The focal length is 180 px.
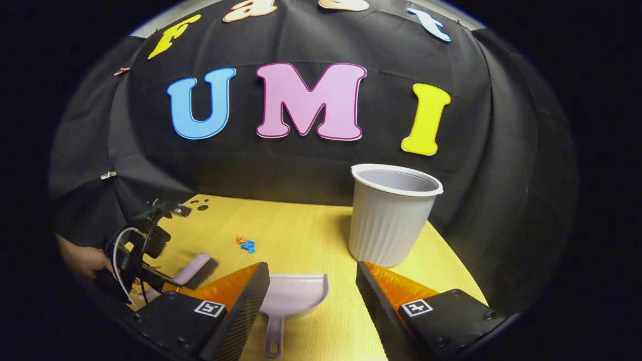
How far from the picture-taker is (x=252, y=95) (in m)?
0.461

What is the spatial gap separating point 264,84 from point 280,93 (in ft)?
0.211

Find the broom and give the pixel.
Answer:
[197,270]

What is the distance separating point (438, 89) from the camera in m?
0.414

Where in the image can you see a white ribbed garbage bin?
(393, 214)

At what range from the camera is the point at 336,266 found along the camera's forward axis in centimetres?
39.8

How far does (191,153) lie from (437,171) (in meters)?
0.908

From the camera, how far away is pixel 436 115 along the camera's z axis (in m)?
0.456

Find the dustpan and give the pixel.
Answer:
(292, 298)

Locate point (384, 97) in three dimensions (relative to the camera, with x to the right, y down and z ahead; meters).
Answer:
(0.190, -0.279, 0.453)

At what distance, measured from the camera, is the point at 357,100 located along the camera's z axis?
1.522 feet

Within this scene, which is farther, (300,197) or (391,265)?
(300,197)

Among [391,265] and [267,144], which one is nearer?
[391,265]

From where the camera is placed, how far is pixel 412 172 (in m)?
0.436

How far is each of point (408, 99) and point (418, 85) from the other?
0.238ft

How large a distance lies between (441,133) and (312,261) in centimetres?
60.0

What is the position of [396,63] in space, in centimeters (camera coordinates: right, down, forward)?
(23.4, -40.4, 39.8)

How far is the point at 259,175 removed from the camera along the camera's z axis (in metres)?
0.590

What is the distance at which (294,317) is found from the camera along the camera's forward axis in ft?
0.806
